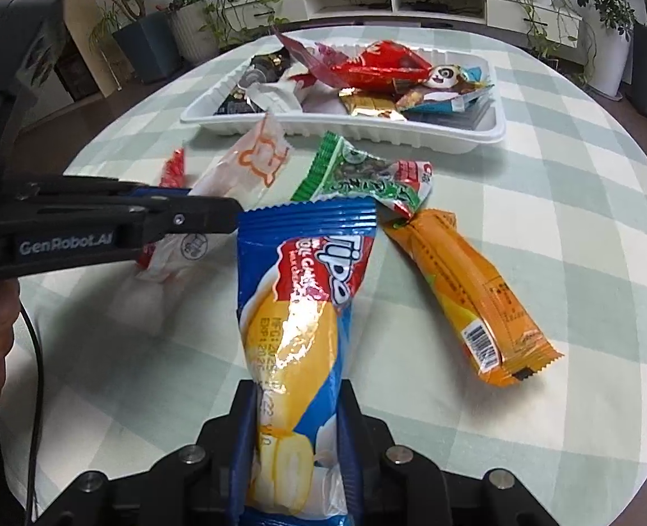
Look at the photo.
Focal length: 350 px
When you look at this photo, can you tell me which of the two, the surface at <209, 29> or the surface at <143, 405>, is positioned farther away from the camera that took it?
I'd go with the surface at <209, 29>.

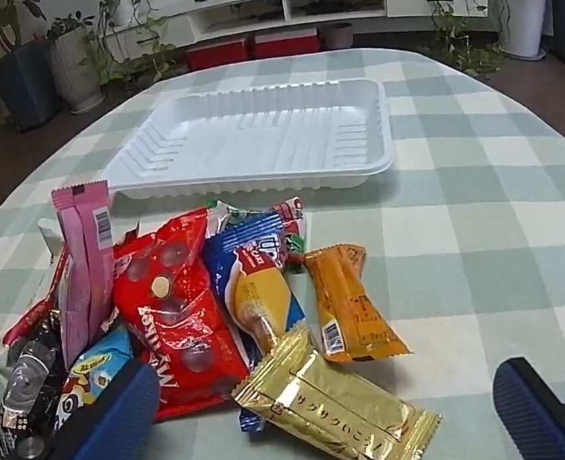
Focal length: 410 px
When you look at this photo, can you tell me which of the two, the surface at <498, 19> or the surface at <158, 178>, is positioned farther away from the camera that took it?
I'd go with the surface at <498, 19>.

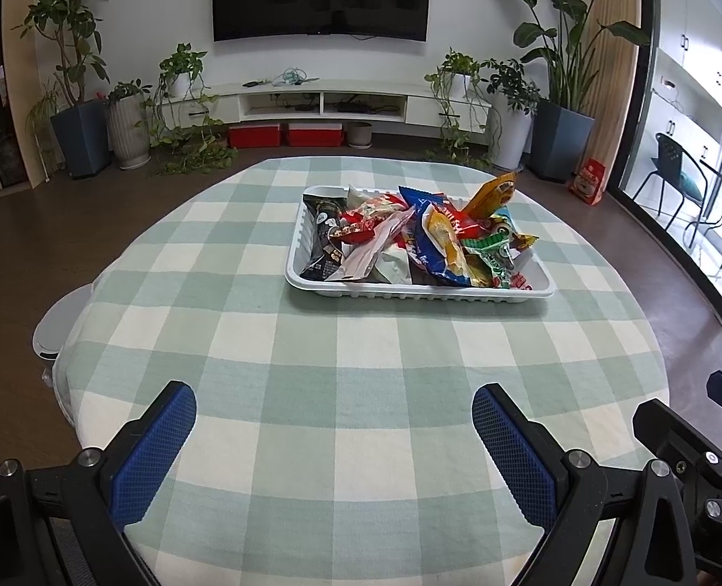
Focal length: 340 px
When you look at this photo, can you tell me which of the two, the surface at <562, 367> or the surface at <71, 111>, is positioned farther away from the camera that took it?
I'd go with the surface at <71, 111>.

